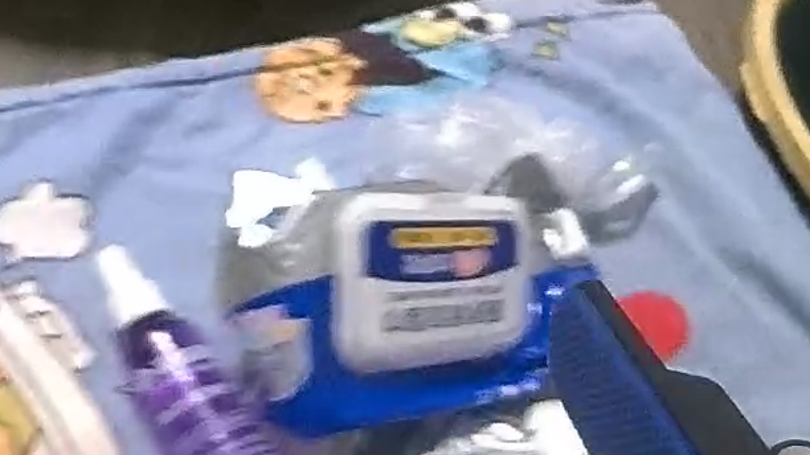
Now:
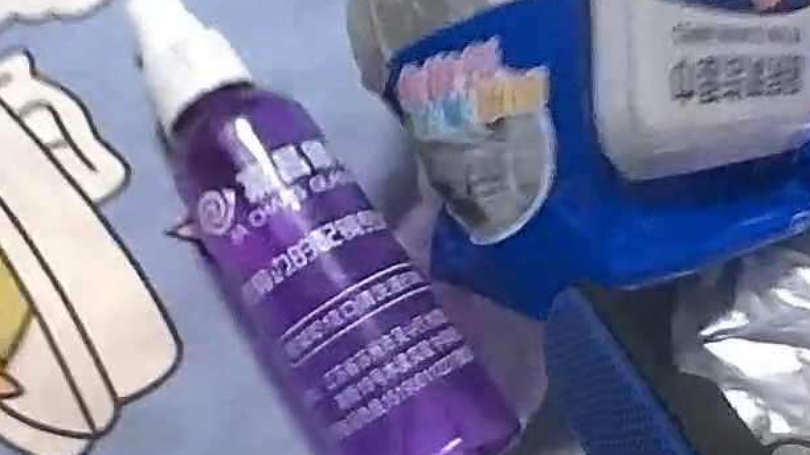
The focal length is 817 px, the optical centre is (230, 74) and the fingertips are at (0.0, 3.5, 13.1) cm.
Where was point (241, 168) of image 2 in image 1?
[157, 358]
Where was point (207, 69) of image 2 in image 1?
[142, 303]
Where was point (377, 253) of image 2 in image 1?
[228, 403]
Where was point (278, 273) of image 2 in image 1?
[174, 412]
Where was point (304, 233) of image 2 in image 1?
[189, 392]
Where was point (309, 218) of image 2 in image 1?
[192, 385]
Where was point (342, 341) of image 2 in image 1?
[206, 448]
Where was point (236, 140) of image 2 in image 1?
[155, 343]
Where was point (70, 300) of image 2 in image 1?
[61, 424]
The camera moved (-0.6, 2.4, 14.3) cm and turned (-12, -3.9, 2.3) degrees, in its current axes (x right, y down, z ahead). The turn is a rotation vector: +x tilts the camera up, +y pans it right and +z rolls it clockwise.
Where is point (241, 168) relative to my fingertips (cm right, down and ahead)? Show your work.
Same point in image 1: (157, 358)
Lens distortion: too large to triangulate
Depth ≈ 15.6 cm
Right of the camera = (x - centre x) × depth / focal length = (241 - 230) × 15.6 / 817 = 0.2 cm
Down from the camera = (y - centre y) × depth / focal length = (168 - 74) × 15.6 / 817 = 1.8 cm
Offset = (right, down, depth) - fingertips = (0.2, 1.8, 15.6) - (0.0, 3.5, 13.1) = (0.2, -1.7, 2.5) cm
Would the fingertips close on that exact spot? no
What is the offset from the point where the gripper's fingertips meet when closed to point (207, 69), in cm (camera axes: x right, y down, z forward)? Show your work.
Same point in image 1: (142, 303)
Lens distortion: too large to triangulate
Depth ≈ 17.1 cm
Right of the camera = (x - centre x) × depth / focal length = (207 - 230) × 17.1 / 817 = -0.5 cm
Down from the camera = (y - centre y) × depth / focal length = (69 - 74) × 17.1 / 817 = -0.1 cm
Offset = (right, down, depth) - fingertips = (-0.5, -0.1, 17.1) - (0.0, 3.5, 13.1) = (-0.5, -3.6, 4.0) cm
Would the fingertips close on that exact spot? no
